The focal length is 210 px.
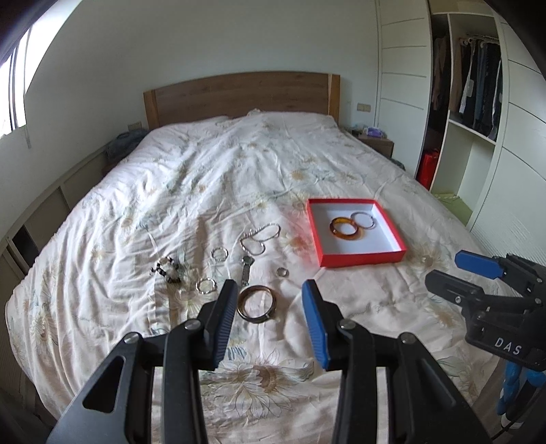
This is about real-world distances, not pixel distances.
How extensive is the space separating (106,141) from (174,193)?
163.0 centimetres

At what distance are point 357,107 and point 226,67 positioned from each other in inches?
54.35

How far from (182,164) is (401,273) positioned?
37.22 inches

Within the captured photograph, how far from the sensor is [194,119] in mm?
1666

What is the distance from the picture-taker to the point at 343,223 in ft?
1.72

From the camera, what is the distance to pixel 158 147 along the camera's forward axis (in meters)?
1.22

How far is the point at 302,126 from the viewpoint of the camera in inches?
55.20

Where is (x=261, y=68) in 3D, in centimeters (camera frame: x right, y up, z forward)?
(-7.7, 146.2, 148.1)

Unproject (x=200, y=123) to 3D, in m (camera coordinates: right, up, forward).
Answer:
(-0.535, 0.815, 1.395)

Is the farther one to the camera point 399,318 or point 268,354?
point 399,318

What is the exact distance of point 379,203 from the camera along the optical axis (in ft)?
1.93

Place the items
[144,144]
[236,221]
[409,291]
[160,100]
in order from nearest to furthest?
1. [409,291]
2. [236,221]
3. [144,144]
4. [160,100]

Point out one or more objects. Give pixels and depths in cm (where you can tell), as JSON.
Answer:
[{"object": "watch", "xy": [246, 270], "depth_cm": 43.3}, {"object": "thin silver hoop", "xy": [363, 219]}, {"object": "nightstand", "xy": [375, 142], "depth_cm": 168.3}, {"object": "silver chain", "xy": [258, 236]}, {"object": "red box", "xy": [362, 259], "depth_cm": 40.2}, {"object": "amber bangle", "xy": [345, 231]}]

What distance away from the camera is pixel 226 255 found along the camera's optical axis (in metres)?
0.46

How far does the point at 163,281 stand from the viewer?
37.4 centimetres

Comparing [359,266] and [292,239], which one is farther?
[292,239]

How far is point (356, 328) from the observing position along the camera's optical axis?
7.7 centimetres

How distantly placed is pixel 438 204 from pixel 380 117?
69.17 inches
